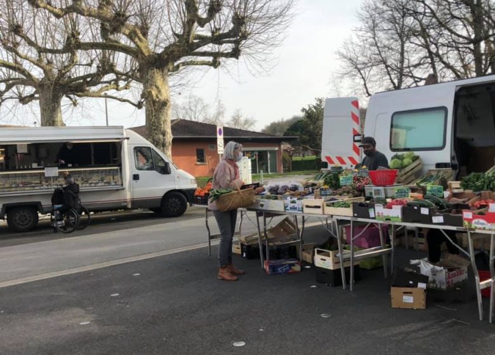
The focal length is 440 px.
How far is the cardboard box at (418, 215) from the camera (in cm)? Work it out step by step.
Endpoints: (401, 210), (435, 212)
True size ≈ 33.3 cm
Size in pixels = √((435 - 401)² + (212 - 210)²) = 34 px
Depth = focal length · true size / size in pixels = 440 · 33.3 / 34 = 430.9 cm
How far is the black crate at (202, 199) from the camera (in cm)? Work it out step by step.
Endpoints: (193, 199), (208, 199)
True size ≈ 24.8 cm
Size in pixels = 208 - 193 = 15 px
Depth = focal length · true size / size in pixels = 440 · 24.8 / 15 = 727.5 cm
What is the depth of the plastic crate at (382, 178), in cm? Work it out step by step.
Endpoints: (368, 175), (397, 175)
True size ≈ 35.3 cm
Size in pixels = 397 - 368 = 29 px
Depth = focal length · true size / size in pixels = 440 · 35.3 / 29 = 535.6 cm
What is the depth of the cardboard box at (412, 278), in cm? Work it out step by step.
Endpoints: (393, 277), (428, 280)
True size ≈ 37.7 cm
Size in pixels = √((428 - 393)² + (280 - 277)²) = 35 px
Depth = focal length · true size / size in pixels = 440 · 37.7 / 35 = 473.9 cm
